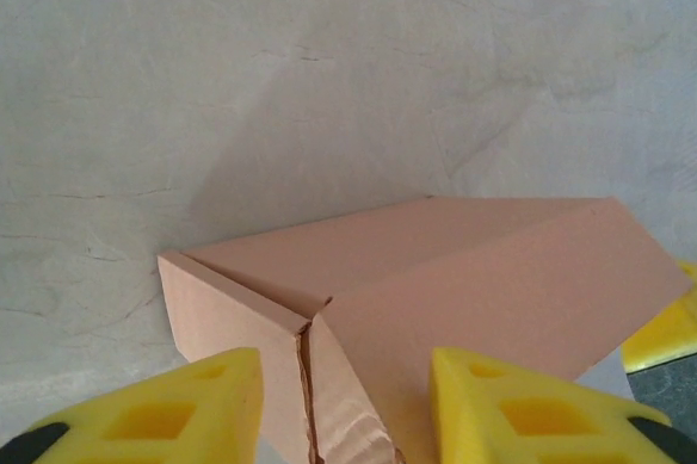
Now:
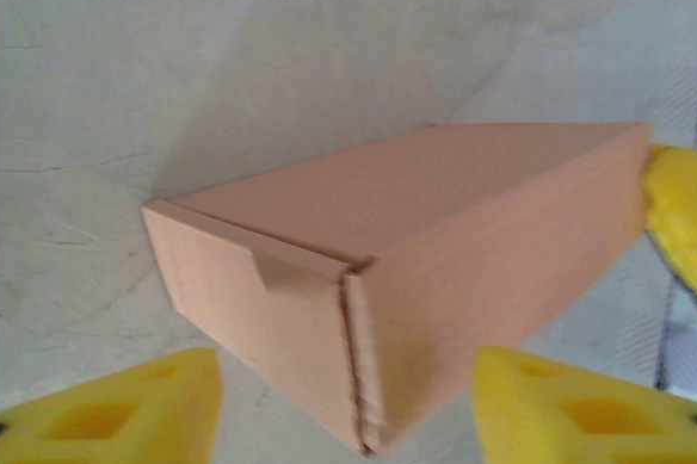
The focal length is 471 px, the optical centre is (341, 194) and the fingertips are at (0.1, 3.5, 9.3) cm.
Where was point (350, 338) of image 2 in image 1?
[307, 380]
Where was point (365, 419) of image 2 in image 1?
[318, 454]
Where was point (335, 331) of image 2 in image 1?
[296, 374]
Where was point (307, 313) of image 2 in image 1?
[276, 358]
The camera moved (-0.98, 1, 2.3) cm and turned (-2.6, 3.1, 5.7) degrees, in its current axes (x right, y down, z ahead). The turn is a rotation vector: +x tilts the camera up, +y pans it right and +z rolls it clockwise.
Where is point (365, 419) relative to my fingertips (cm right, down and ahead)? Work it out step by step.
Same point in image 1: (318, 454)
Lens distortion: small
Without the rotation = (318, 454) rotated by (2.6, -3.1, -5.7) degrees = (318, 430)
Disparity in x = 318 - 365 = -47 px
Pixels from centre = 318 - 341 = -23 px
Depth = (focal length * move right - pixels from centre * move ahead) / disparity = (471 * (-0.98) - (-23) * 2.3) / (-47) = (-461.58 - (-52.9)) / (-47) = -408.68 / (-47) = 8.7 cm
Right of the camera = (x - centre x) * depth / focal length = (365 - 341) * 8.7 / 471 = 0.4 cm
Down from the camera = (y - centre y) * depth / focal length = (419 - 194) * 8.7 / 471 = 4.2 cm
Offset = (right, down, depth) - fingertips = (0.4, 4.2, 8.7) - (0.1, 3.5, 9.3) = (0.3, 0.7, -0.6) cm
Would closing now pinch that exact spot? yes
